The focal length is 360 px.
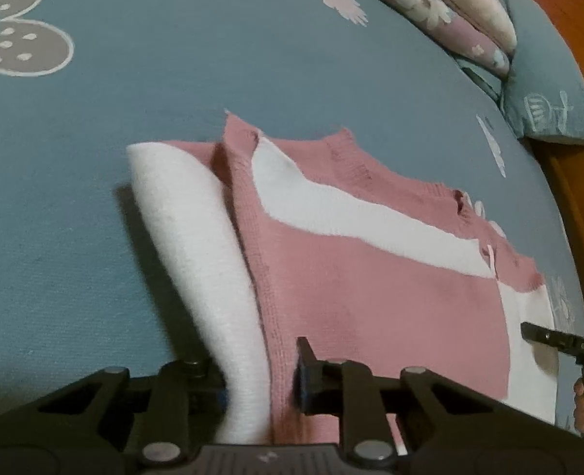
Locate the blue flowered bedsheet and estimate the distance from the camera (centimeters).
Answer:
(27,224), 12.4 centimeters

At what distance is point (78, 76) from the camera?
0.537ft

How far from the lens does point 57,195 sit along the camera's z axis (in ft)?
0.45

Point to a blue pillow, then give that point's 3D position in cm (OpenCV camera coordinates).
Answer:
(553, 92), at (72.0, -40.6, 73.5)

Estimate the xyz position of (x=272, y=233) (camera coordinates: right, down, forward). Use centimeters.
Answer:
(-0.9, -0.2, 17.0)

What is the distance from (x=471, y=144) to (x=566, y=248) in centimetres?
55.0

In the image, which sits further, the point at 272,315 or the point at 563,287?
the point at 563,287

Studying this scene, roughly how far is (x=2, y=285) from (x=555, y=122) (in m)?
1.11

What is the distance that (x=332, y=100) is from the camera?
29.7cm

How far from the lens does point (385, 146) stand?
1.046 ft

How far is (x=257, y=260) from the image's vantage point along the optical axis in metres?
0.15

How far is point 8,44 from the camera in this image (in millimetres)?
140

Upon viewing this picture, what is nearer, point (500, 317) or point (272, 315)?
point (272, 315)

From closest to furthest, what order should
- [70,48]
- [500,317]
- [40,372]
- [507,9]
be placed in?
[40,372] < [70,48] < [500,317] < [507,9]

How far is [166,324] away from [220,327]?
3.9 cm

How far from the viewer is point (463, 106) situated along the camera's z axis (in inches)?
22.89

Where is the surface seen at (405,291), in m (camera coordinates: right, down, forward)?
(0.073, 0.034, 0.222)

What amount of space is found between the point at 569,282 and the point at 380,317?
79.8 centimetres

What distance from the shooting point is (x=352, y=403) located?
3.18 inches
